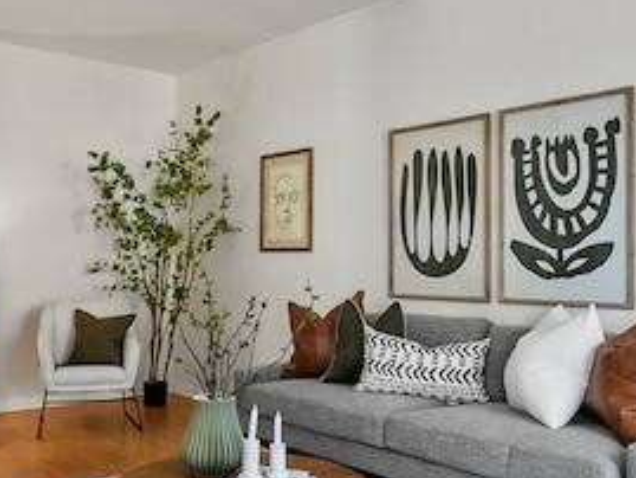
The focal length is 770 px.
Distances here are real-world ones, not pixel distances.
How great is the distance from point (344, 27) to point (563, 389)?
288 centimetres

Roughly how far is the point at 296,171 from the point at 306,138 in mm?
231

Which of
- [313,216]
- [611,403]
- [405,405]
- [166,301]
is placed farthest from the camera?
[166,301]

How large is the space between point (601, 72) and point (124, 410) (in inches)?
142

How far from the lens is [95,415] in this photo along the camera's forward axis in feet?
17.6

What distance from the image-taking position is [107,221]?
594 cm

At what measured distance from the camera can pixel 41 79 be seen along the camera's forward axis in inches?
224

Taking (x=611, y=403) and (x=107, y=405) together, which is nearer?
(x=611, y=403)

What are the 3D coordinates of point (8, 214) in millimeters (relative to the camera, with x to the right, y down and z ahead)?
(-2236, -175, 5481)

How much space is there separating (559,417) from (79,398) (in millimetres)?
3864

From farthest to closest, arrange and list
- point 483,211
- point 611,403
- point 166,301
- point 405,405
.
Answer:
point 166,301 > point 483,211 > point 405,405 > point 611,403

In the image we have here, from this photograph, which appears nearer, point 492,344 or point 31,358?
point 492,344

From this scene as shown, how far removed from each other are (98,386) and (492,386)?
8.49ft

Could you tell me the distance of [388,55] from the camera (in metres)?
4.71

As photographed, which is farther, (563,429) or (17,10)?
(17,10)

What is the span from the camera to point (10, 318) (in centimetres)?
546

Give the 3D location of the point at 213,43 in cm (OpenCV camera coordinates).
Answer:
(-75, -139, 560)

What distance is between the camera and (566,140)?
3.80 meters

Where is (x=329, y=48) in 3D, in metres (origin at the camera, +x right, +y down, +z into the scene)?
(0.07, -1.22, 5.10)

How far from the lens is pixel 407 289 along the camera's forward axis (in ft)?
14.8

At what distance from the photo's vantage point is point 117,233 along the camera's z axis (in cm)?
602

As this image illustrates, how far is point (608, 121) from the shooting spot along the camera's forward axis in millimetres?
3640

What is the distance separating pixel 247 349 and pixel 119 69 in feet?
7.94
